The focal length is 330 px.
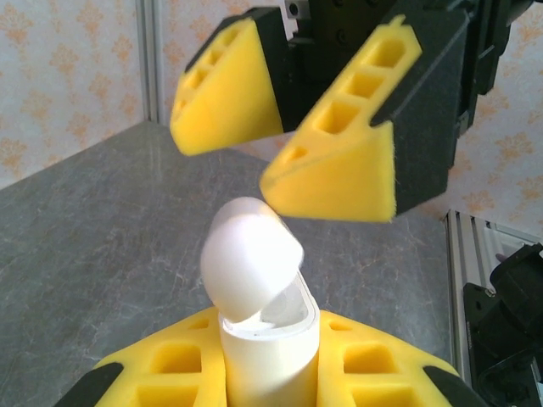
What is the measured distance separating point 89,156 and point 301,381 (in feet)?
2.27

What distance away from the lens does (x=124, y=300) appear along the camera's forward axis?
16.07 inches

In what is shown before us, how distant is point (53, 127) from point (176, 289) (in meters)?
0.42

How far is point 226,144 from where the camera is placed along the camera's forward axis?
157 mm

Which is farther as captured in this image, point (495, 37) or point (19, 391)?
point (19, 391)

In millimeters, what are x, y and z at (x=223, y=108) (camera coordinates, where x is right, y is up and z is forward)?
(-19, 42, 148)

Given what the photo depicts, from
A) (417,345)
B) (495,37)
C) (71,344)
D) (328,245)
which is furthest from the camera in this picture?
(328,245)

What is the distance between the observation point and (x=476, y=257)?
57.9cm

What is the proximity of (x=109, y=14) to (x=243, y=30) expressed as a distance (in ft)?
2.15

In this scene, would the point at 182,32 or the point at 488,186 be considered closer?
the point at 488,186

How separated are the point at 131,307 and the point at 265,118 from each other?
0.33 metres

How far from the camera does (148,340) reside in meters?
0.07

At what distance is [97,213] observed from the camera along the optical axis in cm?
52.3

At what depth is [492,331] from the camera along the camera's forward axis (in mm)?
409

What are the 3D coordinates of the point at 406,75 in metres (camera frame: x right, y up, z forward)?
(0.036, 0.033, 0.086)

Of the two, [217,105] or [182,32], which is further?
[182,32]

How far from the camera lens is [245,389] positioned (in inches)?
2.51

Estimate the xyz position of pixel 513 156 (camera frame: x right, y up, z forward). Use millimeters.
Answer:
(442, 86, 594)

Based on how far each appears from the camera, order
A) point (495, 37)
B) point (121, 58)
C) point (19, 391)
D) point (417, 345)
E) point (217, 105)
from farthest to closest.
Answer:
1. point (121, 58)
2. point (417, 345)
3. point (19, 391)
4. point (217, 105)
5. point (495, 37)

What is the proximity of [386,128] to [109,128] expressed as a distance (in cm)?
77.9

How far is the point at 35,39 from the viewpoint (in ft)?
1.75

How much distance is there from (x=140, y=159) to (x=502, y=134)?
0.67 m

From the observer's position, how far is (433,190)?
0.11 meters
